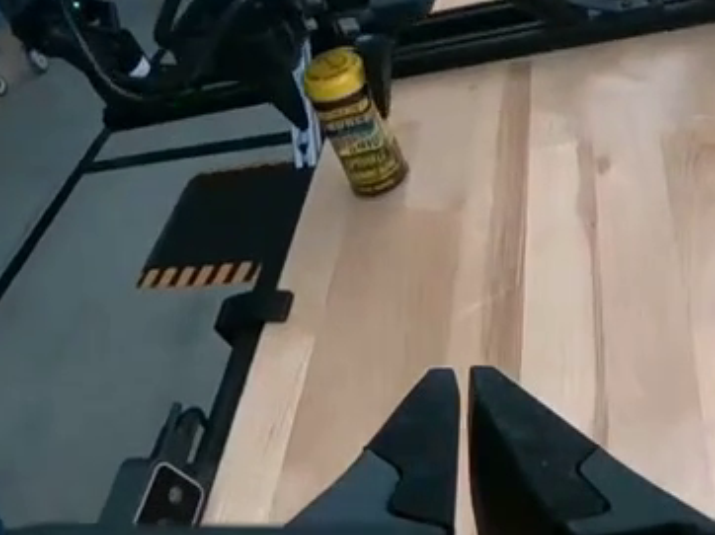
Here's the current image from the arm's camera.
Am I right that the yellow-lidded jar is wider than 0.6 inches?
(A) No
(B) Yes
B
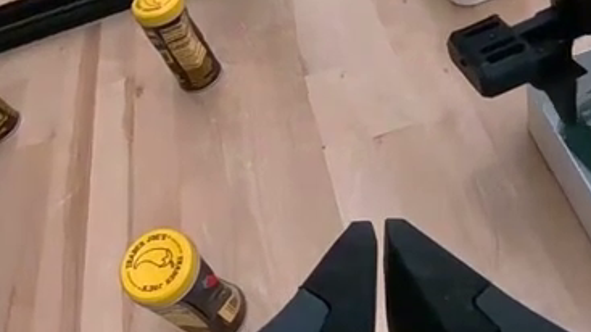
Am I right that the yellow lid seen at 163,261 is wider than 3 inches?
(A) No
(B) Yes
A
